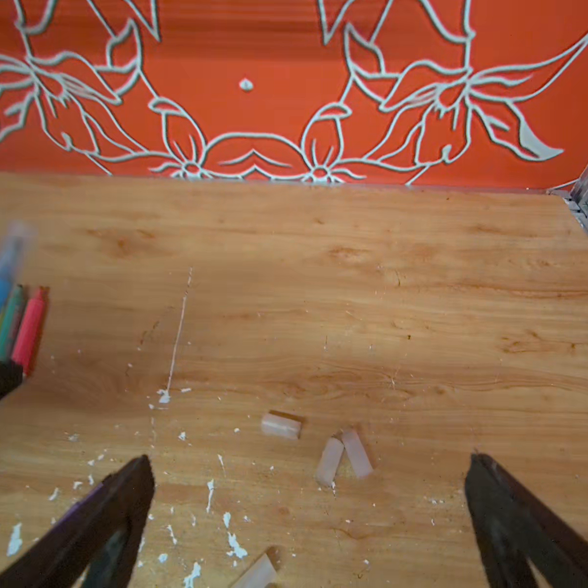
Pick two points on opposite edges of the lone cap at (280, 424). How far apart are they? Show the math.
True size ≈ 3.8 cm
Opposite edges: (261, 421), (301, 429)
Size in the image = √((301 - 261)² + (429 - 421)²) = 41 px
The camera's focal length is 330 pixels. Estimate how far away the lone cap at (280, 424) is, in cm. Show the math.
Distance = focal length · true size / size in the image = 330 · 3.8 / 41 = 30.6 cm
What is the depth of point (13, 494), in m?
0.28
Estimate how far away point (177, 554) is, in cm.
25.5
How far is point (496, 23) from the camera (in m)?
0.42
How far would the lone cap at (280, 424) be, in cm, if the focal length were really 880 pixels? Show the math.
Distance = focal length · true size / size in the image = 880 · 3.8 / 41 = 81.6 cm
